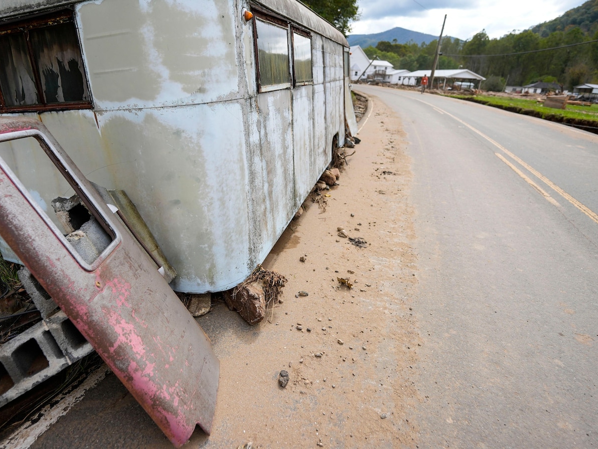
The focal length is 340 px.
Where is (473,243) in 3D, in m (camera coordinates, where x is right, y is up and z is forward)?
(2.43, -0.26, 4.87)

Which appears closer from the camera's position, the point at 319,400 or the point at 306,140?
the point at 319,400

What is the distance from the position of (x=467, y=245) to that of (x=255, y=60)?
12.1ft

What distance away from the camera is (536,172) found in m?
7.88

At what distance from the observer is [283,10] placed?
3881 mm

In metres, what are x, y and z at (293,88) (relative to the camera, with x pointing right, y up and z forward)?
(-0.07, 1.76, 4.36)

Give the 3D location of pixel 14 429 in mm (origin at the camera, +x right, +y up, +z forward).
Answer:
(-2056, -1481, 2333)

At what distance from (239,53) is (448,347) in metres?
3.16

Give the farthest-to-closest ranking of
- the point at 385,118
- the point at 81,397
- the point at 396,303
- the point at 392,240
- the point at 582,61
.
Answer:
the point at 582,61
the point at 385,118
the point at 392,240
the point at 396,303
the point at 81,397

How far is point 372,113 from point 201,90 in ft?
54.2

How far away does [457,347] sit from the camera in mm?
3126

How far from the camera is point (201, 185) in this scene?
284 cm

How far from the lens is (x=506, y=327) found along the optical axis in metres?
3.39

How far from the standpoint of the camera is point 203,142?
2759 millimetres

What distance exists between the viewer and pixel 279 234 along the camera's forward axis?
4106 millimetres

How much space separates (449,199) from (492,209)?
70cm

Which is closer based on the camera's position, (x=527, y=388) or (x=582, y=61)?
(x=527, y=388)

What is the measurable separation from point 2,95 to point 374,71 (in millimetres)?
71983

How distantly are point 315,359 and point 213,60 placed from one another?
2634 mm

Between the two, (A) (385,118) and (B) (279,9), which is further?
(A) (385,118)

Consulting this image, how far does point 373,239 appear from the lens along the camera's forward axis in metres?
4.96

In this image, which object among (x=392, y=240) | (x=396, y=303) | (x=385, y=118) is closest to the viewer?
(x=396, y=303)

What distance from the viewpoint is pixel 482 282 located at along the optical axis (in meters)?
4.05
